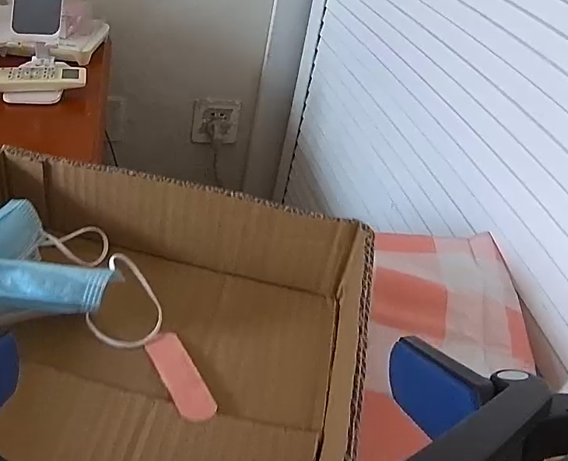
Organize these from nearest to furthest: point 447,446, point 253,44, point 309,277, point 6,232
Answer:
point 447,446
point 6,232
point 309,277
point 253,44

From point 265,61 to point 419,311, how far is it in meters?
0.695

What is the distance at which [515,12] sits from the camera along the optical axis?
17.59 inches

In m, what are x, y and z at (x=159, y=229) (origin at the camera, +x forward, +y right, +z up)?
(0.372, -0.081, 0.000)

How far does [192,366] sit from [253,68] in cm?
77.9

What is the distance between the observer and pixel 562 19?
0.391 m

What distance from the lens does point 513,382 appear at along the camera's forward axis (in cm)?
9.6

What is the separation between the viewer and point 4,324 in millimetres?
307

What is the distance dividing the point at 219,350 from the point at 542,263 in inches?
10.47

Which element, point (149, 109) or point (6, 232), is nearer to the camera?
point (6, 232)

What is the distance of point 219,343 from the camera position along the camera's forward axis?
33.8cm

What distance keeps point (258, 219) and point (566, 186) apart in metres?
0.237

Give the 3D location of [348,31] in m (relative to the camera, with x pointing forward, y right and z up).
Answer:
(0.799, 0.098, 0.284)

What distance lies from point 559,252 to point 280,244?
0.722 ft

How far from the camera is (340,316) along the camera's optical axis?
36.9cm

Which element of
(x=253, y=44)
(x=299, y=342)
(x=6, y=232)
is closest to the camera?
(x=6, y=232)

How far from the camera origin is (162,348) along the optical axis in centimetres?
32.2

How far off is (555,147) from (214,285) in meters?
0.279

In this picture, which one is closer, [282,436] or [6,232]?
[282,436]

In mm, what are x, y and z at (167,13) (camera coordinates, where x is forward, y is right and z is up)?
(901, -187, 360)

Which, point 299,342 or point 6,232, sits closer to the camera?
point 6,232

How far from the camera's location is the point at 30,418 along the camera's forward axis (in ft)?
0.872

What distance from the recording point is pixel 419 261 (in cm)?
45.7
